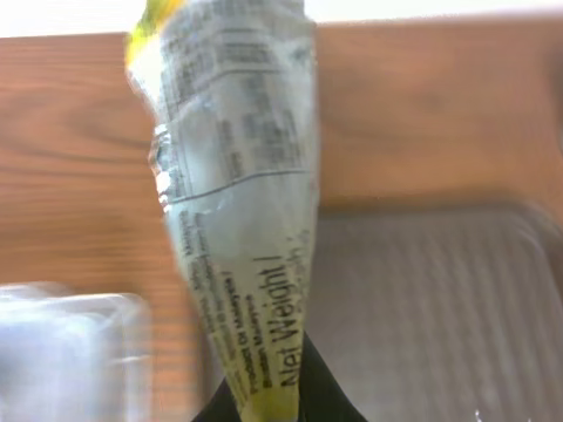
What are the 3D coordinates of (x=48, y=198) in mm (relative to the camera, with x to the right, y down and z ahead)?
(-188, -10, 302)

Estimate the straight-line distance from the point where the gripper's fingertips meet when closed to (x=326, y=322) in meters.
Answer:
0.195

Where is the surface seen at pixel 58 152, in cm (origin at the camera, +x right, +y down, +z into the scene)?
(-18.8, -4.9, 31.4)

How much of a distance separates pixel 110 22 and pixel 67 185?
0.533 feet

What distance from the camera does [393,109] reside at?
342mm

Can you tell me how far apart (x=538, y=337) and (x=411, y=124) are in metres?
0.194

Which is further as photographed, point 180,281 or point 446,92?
point 446,92

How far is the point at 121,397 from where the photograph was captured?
0.257 m

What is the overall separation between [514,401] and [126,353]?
10.92 inches

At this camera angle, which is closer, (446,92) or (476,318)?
(476,318)

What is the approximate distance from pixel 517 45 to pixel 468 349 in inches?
11.53

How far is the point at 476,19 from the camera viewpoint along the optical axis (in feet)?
1.238

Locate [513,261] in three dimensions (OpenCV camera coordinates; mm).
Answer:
(182, 40, 300)

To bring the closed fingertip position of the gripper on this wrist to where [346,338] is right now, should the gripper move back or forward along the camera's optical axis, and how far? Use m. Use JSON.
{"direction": "forward", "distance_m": 0.183}

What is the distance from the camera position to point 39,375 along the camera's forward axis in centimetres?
26.0

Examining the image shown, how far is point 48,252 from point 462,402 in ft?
1.067

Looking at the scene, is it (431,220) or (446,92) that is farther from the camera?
(446,92)

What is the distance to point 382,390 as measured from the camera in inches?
10.56

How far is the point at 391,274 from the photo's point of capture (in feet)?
0.962

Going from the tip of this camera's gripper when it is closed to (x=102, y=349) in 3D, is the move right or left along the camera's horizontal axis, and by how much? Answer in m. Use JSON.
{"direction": "left", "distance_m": 0.124}

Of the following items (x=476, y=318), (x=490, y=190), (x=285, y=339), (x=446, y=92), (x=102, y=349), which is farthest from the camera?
(x=446, y=92)

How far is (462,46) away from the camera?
1.202 ft

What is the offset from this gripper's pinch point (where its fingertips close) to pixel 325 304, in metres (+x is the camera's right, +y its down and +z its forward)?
(0.035, 0.036, 0.190)

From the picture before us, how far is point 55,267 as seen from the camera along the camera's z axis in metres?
0.286

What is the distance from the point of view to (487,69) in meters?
0.360

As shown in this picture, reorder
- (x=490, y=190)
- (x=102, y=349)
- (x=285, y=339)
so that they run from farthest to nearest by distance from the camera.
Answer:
(x=490, y=190) → (x=102, y=349) → (x=285, y=339)

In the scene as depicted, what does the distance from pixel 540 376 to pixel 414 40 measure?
0.303 metres
